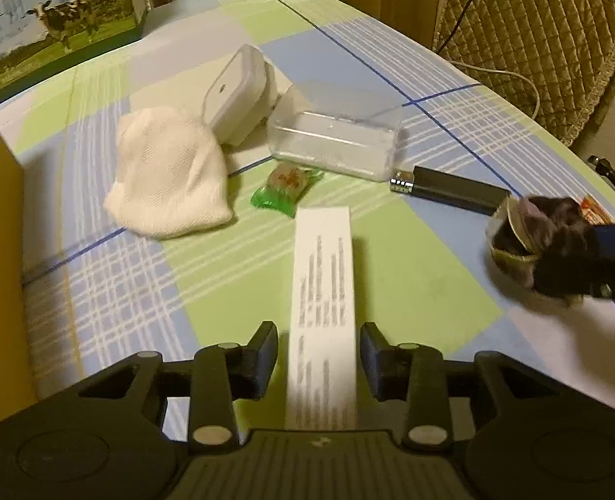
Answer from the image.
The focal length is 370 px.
* **real distance pixel column 324, row 176 to pixel column 139, row 420:** 0.20 metres
* **range pixel column 317, row 74 to pixel column 488, row 58:** 0.55 metres
* **pixel column 197, row 302 z distance from camera:** 0.20 metres
* **deeper of pixel column 564, row 14 and pixel column 488, row 58:** pixel column 488, row 58
* **real distance pixel column 444, row 294 to pixel column 197, row 302:** 0.14 metres
